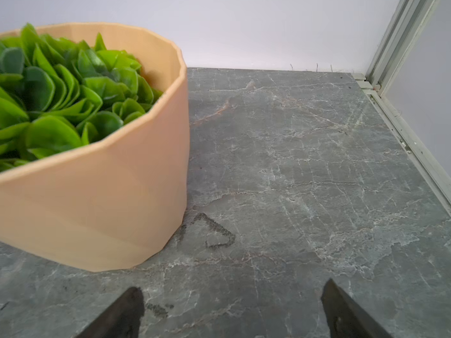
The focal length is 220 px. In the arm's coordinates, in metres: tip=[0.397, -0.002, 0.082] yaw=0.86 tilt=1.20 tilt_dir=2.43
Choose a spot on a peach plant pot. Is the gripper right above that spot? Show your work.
Peach plant pot: pixel (90, 207)
Going straight down, the gripper lands at: (231, 328)
Error right in the picture ≈ -0.060 m
Error up in the picture ≈ 0.026 m
Picture right, in the arm's axes = (cos(yaw), sin(yaw)) = (cos(0.86), sin(0.86)) = (0.652, 0.758)
Picture up, in the arm's axes = (-sin(yaw), cos(yaw)) = (-0.758, 0.652)
Move = error right × picture right + error up × picture up = -0.060 × (0.652, 0.758) + 0.026 × (-0.758, 0.652) = (-0.059, -0.029) m
Target = tip + move = (0.397, -0.002) + (-0.059, -0.029) = (0.338, -0.031) m
Distance to move = √((-0.059)² + (-0.029)²) = 0.066 m
Lined up (within 0.02 m)? 0.066 ≥ 0.02, so no
